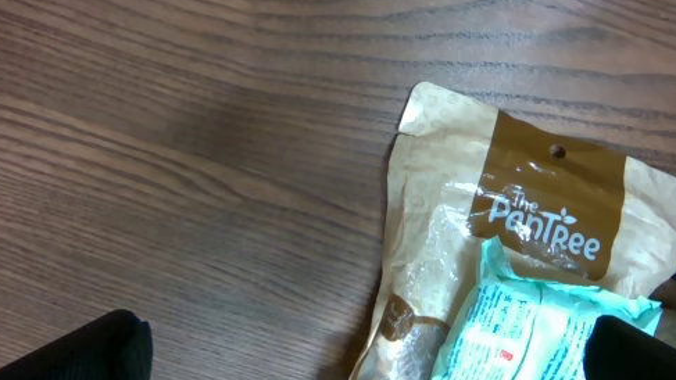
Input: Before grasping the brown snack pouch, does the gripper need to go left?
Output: No.
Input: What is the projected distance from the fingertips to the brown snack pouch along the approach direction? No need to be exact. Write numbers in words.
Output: Eleven centimetres.
